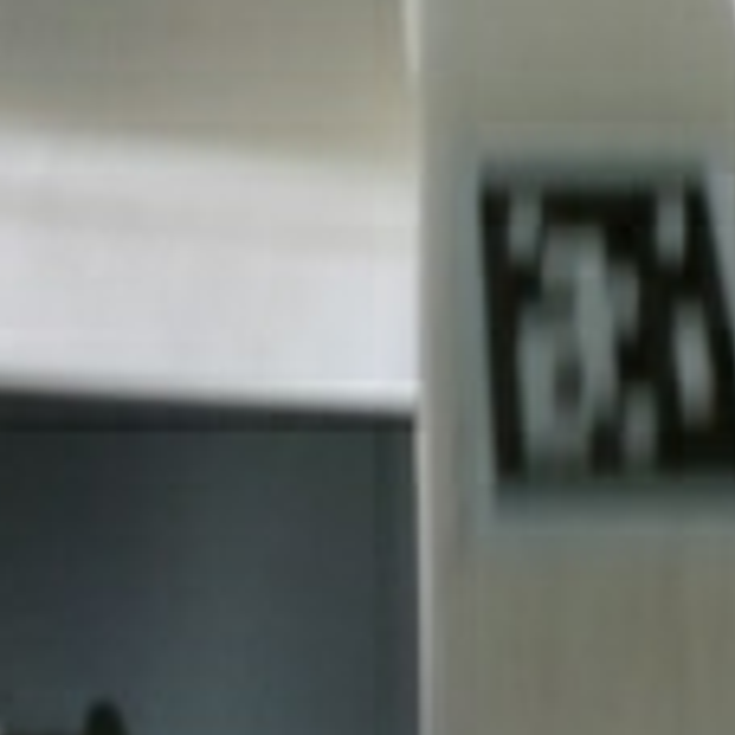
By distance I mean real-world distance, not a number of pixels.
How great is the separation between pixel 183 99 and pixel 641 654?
79mm

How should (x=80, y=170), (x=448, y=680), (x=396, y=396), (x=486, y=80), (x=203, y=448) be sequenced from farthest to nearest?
(x=203, y=448) → (x=396, y=396) → (x=80, y=170) → (x=486, y=80) → (x=448, y=680)

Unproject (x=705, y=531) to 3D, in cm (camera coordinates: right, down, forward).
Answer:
(2.5, 0.7, 7.2)

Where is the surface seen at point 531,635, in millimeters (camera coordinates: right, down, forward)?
(11, 10, 70)

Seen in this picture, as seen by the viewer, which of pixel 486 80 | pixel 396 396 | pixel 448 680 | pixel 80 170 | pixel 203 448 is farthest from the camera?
pixel 203 448

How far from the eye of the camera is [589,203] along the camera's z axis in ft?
0.277

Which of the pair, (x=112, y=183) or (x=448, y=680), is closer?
(x=448, y=680)

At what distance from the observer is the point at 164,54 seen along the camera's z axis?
0.132 m

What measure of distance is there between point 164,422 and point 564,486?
0.135 m

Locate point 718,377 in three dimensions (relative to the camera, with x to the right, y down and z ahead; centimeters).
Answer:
(2.7, 0.1, 7.7)

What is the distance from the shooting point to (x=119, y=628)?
233 mm

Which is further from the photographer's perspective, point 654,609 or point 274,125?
point 274,125

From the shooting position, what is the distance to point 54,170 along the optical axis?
5.03 inches

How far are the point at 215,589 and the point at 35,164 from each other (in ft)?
0.354

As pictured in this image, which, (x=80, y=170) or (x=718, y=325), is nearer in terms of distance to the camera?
(x=718, y=325)

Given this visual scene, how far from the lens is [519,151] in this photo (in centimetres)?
8.7

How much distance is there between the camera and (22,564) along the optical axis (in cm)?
22.0

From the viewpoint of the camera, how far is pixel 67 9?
133 mm

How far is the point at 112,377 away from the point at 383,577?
0.093m

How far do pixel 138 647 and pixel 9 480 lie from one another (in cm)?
4.2

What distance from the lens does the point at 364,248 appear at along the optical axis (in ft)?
0.442

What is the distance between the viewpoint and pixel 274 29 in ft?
0.446
